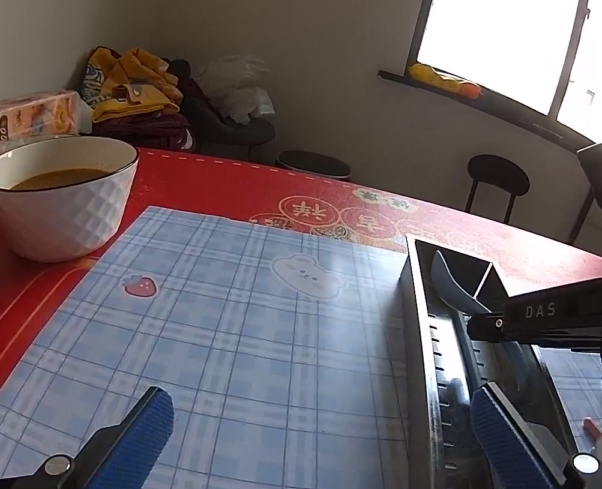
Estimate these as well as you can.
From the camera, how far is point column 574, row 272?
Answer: About 47 cm
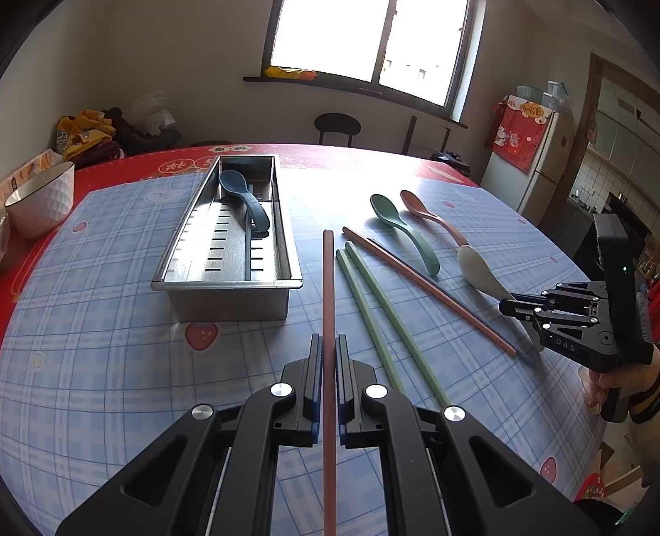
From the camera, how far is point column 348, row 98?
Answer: About 118 cm
